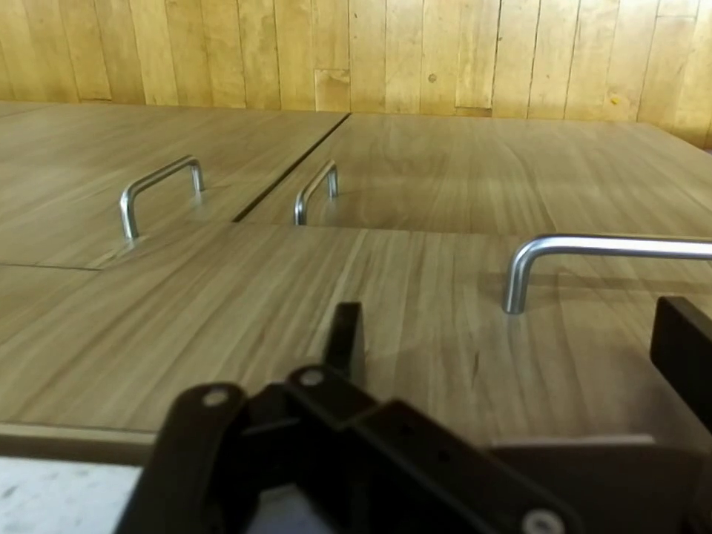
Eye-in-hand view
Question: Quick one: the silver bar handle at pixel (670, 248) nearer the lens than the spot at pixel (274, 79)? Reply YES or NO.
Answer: YES.

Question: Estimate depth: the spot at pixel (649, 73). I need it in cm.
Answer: 78.9

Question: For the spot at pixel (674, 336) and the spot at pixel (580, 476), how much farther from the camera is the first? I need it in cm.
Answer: 5.5

